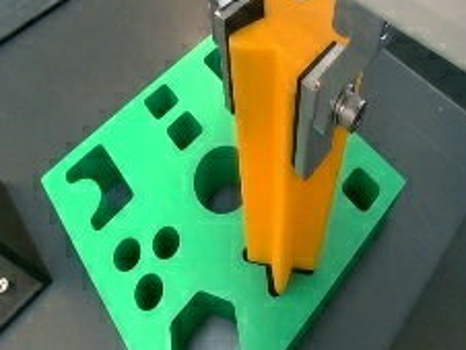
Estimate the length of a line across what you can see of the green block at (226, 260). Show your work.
True size ≈ 24.1 cm
Edges: (76, 148), (309, 322)
Apparent size = √((309 − 76)² + (322 − 148)²) = 291 px
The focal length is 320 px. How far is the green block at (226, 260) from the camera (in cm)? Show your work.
Depth = focal length × true size / apparent size = 320 × 24.1 / 291 = 26.5 cm
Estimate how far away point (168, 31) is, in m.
0.435
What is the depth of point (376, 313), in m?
0.282
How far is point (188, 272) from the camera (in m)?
0.250
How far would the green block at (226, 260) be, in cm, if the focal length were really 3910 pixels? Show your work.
Depth = focal length × true size / apparent size = 3910 × 24.1 / 291 = 323.8 cm
